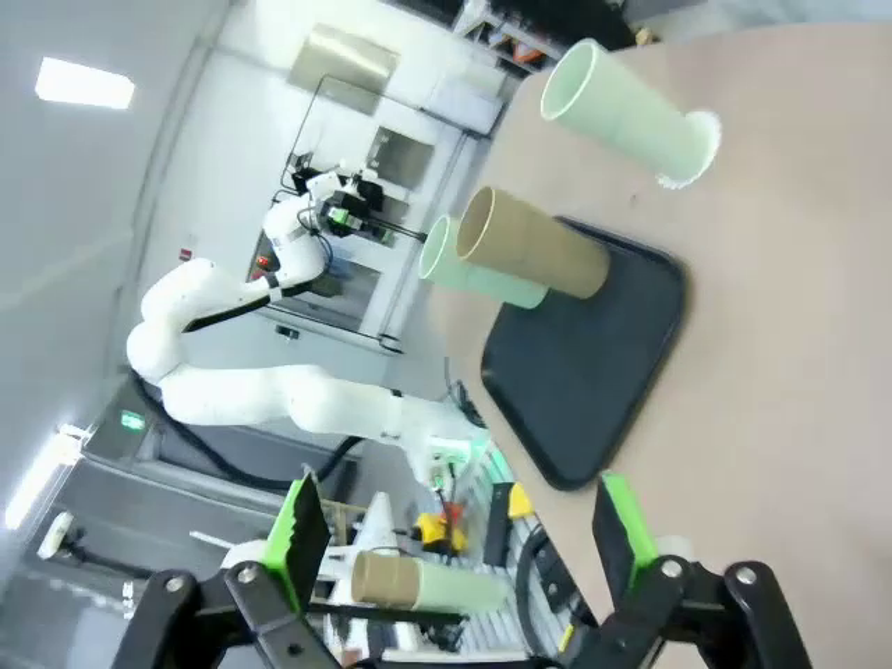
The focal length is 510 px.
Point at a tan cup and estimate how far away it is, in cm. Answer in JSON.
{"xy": [506, 236], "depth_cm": 48.6}
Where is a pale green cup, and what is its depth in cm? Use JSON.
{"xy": [441, 265], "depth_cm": 60.0}
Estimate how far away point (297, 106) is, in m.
3.67
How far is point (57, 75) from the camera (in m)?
1.53
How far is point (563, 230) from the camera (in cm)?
51.7
